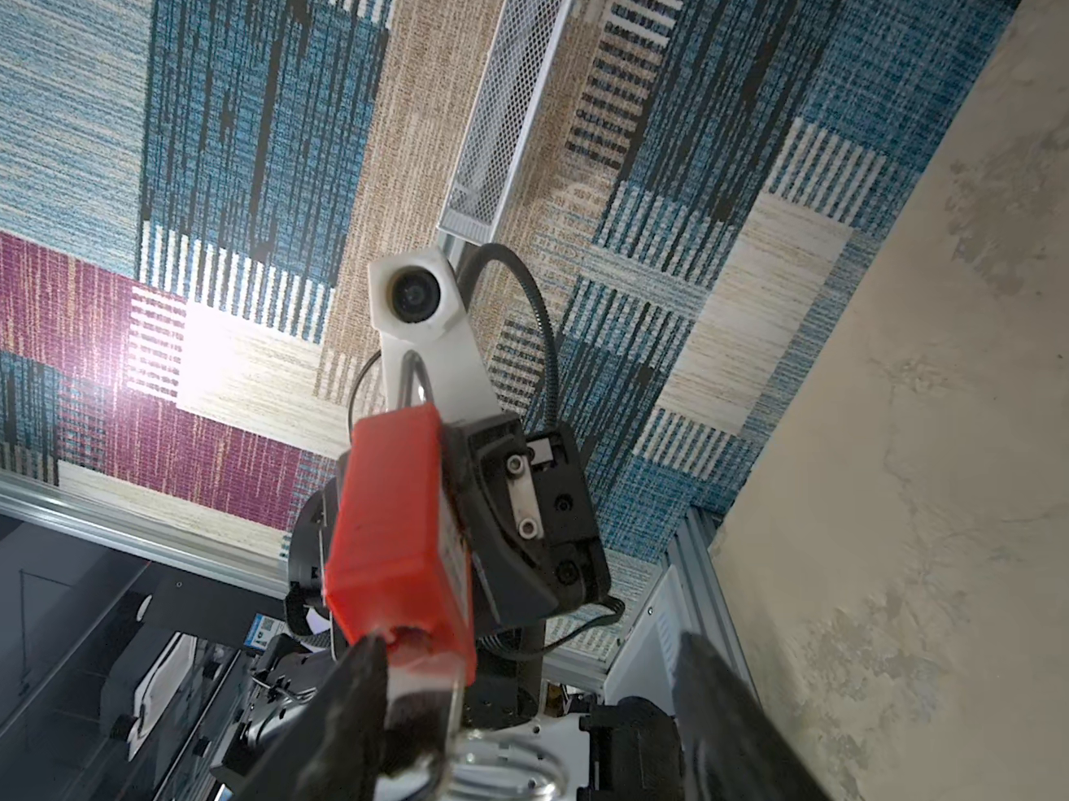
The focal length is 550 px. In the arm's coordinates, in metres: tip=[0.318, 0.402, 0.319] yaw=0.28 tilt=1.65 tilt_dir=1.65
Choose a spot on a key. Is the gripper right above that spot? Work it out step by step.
Key: pixel (415, 707)
Spot straight below the gripper: right of the picture
Error right in the picture ≈ -0.016 m
Error up in the picture ≈ 0.000 m
Picture right, in the arm's axes = (cos(yaw), sin(yaw)) = (cos(0.28), sin(0.28)) = (0.961, 0.276)
Picture up, in the arm's axes = (-sin(yaw), cos(yaw)) = (-0.276, 0.961)
Move = error right * picture right + error up * picture up = -0.016 * (0.961, 0.276) + 0.000 * (-0.276, 0.961) = (-0.015, -0.004) m
New position = tip + move = (0.318, 0.402) + (-0.015, -0.004) = (0.303, 0.398) m
Length of the move = sqrt((-0.015)^2 + (-0.004)^2) = 0.016 m
Lined up (within 0.02 m)? 0.016 < 0.02, so yes
